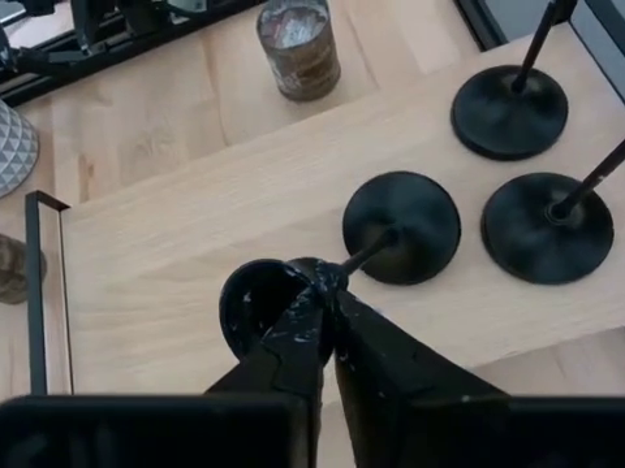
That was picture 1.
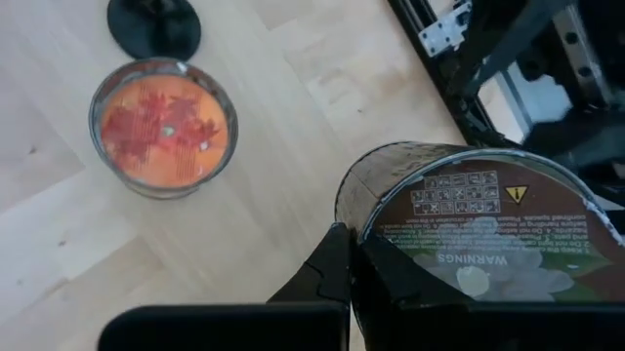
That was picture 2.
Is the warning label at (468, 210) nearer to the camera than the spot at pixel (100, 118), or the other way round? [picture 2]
the warning label at (468, 210)

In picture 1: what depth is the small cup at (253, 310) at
119 mm

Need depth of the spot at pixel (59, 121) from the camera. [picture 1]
557 mm

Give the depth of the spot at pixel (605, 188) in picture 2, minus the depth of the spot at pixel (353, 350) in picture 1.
111 mm

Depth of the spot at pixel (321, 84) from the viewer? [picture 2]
496 mm

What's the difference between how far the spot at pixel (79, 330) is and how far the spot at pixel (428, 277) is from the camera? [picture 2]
261 mm

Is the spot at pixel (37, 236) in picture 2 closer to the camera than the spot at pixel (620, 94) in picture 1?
no

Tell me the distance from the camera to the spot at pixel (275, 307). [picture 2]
36 mm

